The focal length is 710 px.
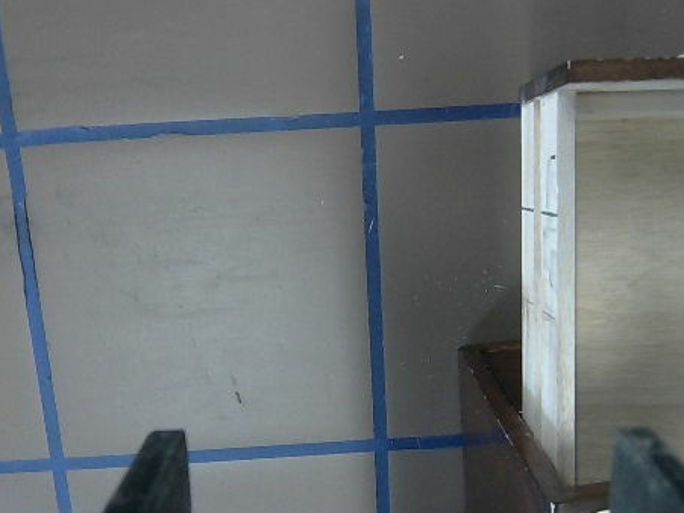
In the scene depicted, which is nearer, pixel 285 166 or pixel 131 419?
pixel 285 166

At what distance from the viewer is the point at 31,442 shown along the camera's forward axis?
1.680ft

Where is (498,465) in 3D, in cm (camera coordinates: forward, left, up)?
(39.5, -8.7, -11.7)

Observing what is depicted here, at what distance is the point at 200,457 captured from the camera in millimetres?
516

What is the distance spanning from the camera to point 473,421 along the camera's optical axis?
1.497ft

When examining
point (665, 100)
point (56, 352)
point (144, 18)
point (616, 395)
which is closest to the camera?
point (665, 100)

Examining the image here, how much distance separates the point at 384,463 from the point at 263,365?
11.6cm

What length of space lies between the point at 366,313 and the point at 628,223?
19.3 centimetres

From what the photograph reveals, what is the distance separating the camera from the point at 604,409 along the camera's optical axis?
1.251 feet

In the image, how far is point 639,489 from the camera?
129mm

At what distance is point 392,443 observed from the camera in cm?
51.6

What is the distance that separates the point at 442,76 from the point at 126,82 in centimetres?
20.7

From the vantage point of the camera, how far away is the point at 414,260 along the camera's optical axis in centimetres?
49.1

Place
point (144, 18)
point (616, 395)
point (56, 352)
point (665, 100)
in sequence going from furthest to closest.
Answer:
point (56, 352), point (144, 18), point (616, 395), point (665, 100)

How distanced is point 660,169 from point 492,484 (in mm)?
201

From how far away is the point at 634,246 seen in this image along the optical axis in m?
0.371

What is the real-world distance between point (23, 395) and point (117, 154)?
0.186 metres

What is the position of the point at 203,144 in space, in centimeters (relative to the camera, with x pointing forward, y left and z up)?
(47.4, 9.2, 7.4)

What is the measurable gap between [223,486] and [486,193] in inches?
11.17

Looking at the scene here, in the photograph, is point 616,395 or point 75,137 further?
point 75,137

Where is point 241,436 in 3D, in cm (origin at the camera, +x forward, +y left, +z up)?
(51.3, 7.2, -13.0)

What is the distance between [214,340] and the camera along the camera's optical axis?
500mm

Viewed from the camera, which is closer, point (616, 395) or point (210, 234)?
point (616, 395)
